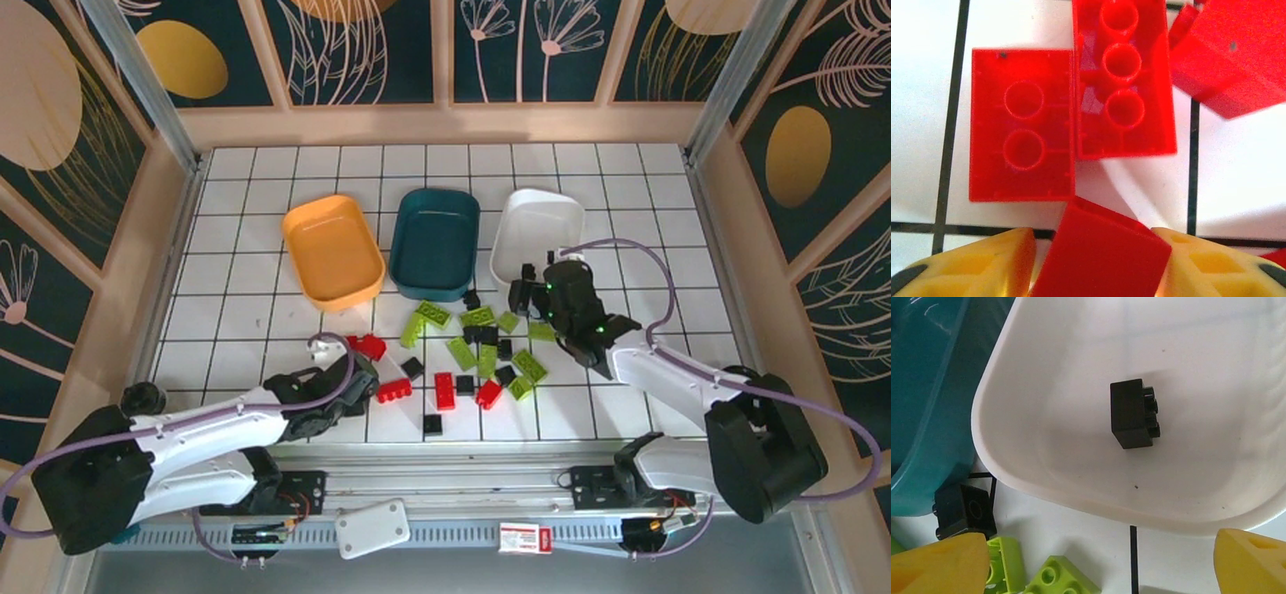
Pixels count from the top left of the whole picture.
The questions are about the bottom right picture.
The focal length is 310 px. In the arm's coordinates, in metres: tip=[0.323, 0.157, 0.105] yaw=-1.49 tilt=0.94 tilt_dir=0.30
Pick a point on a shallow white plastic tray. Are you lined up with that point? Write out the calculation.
Shallow white plastic tray: at (1250, 359)
Going straight down, the gripper lands at: (1146, 562)
Offset right in the picture ≈ 0.079 m
Offset up in the picture ≈ 0.117 m
Picture right, in the arm's axes = (cos(yaw), sin(yaw)) = (cos(-1.49), sin(-1.49)) = (0.081, -0.997)
Picture up, in the arm's axes = (-sin(yaw), cos(yaw)) = (0.997, 0.081)
Move = offset right × picture right + offset up × picture up = 0.079 × (0.081, -0.997) + 0.117 × (0.997, 0.081) = (0.123, -0.069) m
New position = tip + move = (0.323, 0.157) + (0.123, -0.069) = (0.446, 0.088) m
Length of the move = √(0.123² + (-0.069)²) = 0.141 m
Lined up (within 0.02 m)? 0.141 ≥ 0.02, so no
